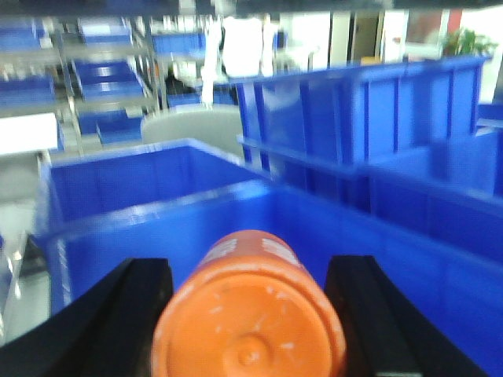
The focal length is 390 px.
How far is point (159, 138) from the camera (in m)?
1.405
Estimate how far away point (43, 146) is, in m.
1.465
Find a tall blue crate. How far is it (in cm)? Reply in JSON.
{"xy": [441, 190], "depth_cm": 48.1}
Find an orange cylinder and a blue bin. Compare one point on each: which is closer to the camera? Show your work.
Orange cylinder: pixel (250, 316), depth ≈ 9.1 cm
Blue bin: pixel (107, 182), depth ≈ 88.9 cm
Depths: 9.1 < 88.9
Answer: orange cylinder
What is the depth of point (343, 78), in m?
0.604
